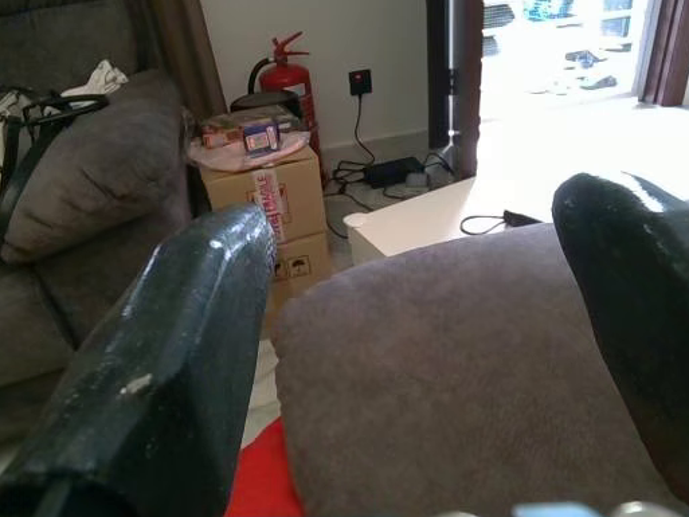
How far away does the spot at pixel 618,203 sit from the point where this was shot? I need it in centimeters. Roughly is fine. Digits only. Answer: 8
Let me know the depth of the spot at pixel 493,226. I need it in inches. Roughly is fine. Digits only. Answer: 36
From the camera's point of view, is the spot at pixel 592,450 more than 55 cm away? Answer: No.
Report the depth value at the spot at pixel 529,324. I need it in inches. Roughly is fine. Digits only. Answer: 16
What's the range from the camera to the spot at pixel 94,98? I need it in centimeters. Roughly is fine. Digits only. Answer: 101
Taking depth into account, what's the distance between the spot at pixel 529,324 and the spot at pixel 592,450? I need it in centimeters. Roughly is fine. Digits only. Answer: 10
